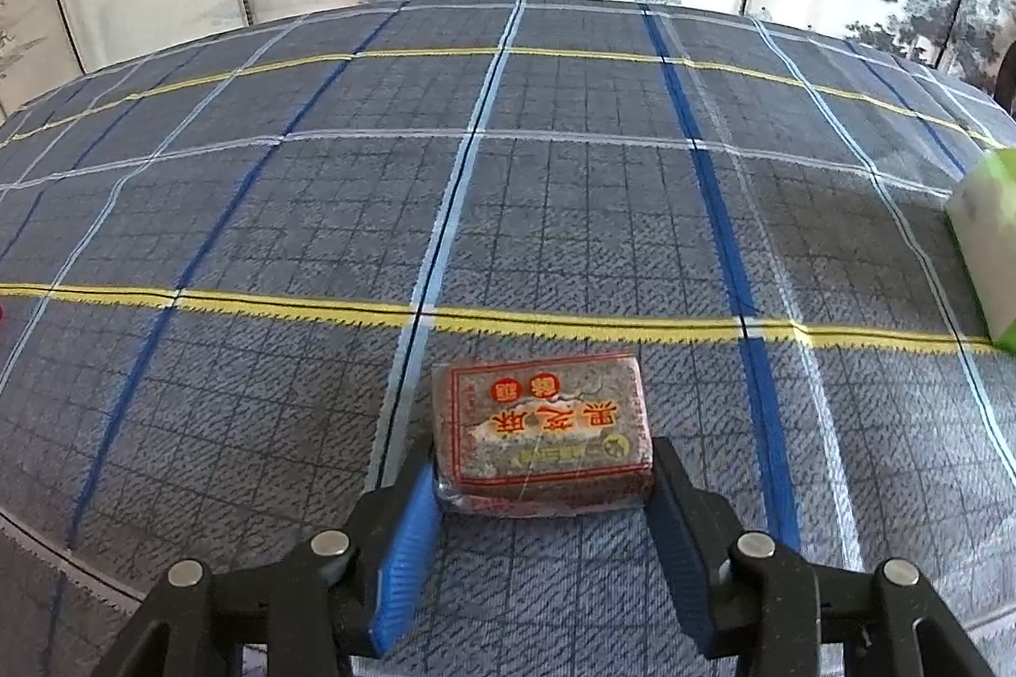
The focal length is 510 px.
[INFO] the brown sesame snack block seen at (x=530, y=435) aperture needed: 4.6 centimeters
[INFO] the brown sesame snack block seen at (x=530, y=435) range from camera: 10.7 centimeters
